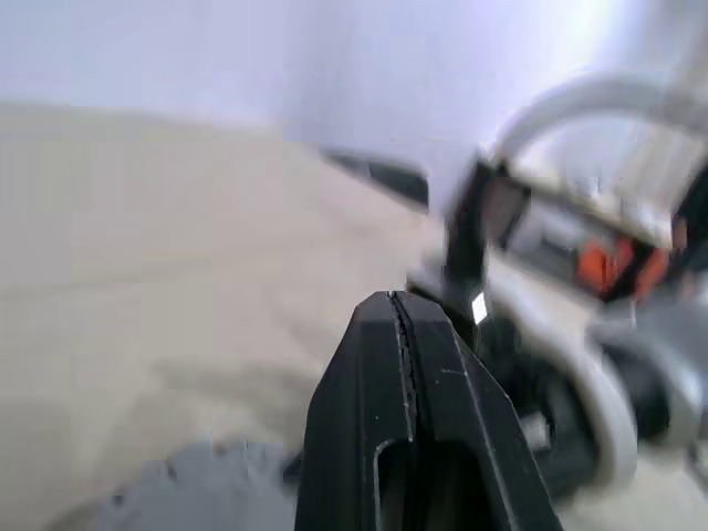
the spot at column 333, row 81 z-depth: 0.899 metres.
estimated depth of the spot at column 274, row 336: 0.284 metres.
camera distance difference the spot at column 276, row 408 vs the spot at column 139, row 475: 0.060 metres.
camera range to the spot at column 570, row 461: 0.146 metres.
